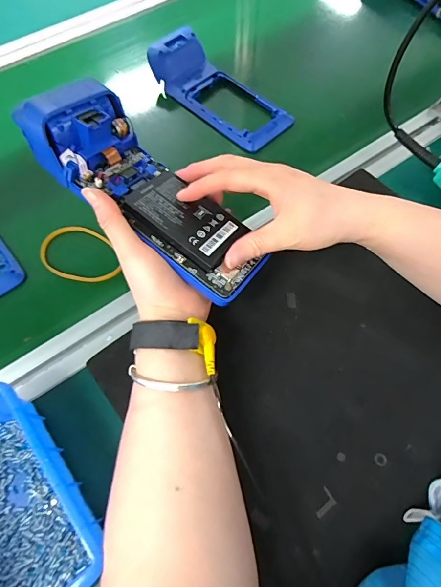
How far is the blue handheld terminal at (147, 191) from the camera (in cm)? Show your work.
Edges: (34, 96), (237, 297)
True span: about 23.6 cm
Span in the image = sqrt((237 - 34)^2 + (297 - 96)^2) = 286 px
Focal length: about 360 px
Depth = focal length * true span / span in the image = 360 * 23.6 / 286 = 29.7 cm
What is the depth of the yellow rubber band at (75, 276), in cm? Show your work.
Edges: (39, 252), (120, 266)
True span: about 8.5 cm
Span in the image = sqrt((120 - 39)^2 + (266 - 252)^2) = 82 px
Depth = focal length * true span / span in the image = 360 * 8.5 / 82 = 37.3 cm
